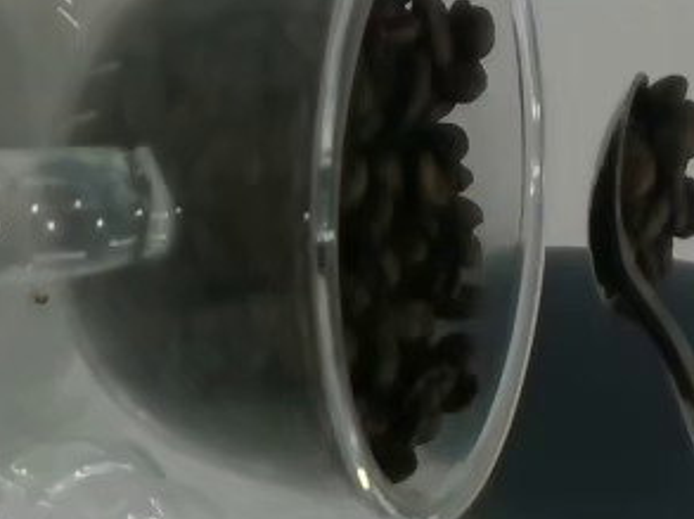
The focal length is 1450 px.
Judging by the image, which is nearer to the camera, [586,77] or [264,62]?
[264,62]

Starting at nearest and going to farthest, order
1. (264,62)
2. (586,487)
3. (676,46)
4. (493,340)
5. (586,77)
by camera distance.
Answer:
1. (264,62)
2. (493,340)
3. (586,487)
4. (586,77)
5. (676,46)

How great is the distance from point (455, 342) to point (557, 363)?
183 millimetres

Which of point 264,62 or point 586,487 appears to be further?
point 586,487

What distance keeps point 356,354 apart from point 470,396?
0.099ft

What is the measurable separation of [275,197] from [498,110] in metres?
0.071

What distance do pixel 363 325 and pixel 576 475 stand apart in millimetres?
202

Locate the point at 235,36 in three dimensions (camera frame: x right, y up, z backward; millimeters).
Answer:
(-13, 27, -176)

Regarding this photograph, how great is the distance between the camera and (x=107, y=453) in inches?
10.58

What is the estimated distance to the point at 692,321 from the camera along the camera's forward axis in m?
0.395

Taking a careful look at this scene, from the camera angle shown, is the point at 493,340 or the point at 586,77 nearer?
the point at 493,340

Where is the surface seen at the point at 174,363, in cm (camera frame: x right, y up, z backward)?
(-2.3, -1.4, -19.3)

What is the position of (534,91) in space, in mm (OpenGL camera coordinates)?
(29, 26, -234)

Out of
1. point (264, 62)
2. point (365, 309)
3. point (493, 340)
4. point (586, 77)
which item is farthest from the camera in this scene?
point (586, 77)

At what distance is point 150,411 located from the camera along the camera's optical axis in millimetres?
208

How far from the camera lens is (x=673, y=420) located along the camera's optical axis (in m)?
0.380

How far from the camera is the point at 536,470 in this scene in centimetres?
39.3

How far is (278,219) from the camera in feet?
0.556

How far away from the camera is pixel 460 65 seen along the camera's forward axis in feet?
0.697

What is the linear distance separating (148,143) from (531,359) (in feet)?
0.766

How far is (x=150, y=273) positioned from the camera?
0.186m

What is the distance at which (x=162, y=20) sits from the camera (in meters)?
0.188
